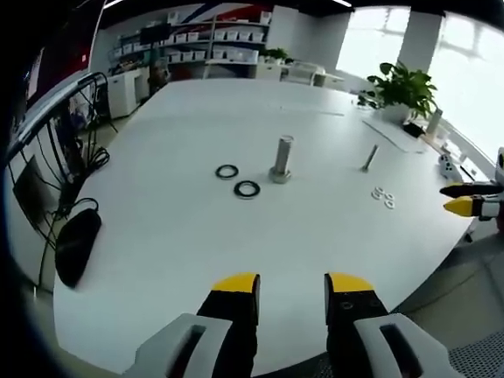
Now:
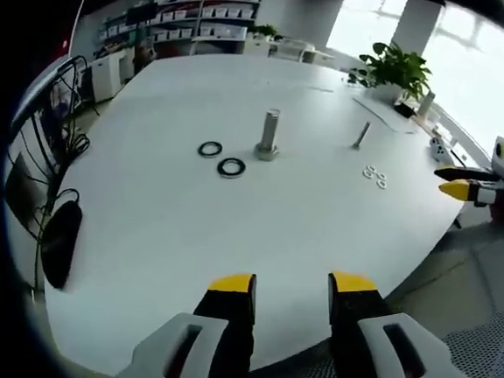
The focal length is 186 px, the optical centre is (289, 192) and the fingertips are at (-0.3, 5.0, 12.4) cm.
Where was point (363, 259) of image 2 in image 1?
[371, 274]
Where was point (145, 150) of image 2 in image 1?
[163, 169]
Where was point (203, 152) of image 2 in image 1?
[220, 174]
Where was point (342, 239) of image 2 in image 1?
[350, 255]
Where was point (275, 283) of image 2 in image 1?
[281, 291]
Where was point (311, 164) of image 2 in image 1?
[322, 186]
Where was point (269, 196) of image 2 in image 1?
[282, 216]
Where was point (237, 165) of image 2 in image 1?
[252, 188]
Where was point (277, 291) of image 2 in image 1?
[283, 298]
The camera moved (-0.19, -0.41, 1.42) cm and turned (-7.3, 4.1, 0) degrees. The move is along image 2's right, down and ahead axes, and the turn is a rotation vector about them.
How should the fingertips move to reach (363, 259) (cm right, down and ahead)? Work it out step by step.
In image 1: (371, 274)
Lens distortion: too large to triangulate
Depth ~ 19.0 cm
Right of the camera ~ 8.4 cm
Down from the camera ~ 7.6 cm
From the fingertips = (right, down, depth) - fingertips = (8.4, 7.6, 19.0) - (-0.3, 5.0, 12.4) = (8.7, 2.6, 6.6) cm
Between the fingers? no
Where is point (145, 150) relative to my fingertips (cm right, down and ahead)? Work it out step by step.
In image 1: (163, 169)
Lens distortion: too large to triangulate
Depth ~ 21.0 cm
Right of the camera ~ -21.4 cm
Down from the camera ~ -6.2 cm
From the fingertips = (right, down, depth) - fingertips = (-21.4, -6.2, 21.0) - (-0.3, 5.0, 12.4) = (-21.1, -11.2, 8.6) cm
Between the fingers? no
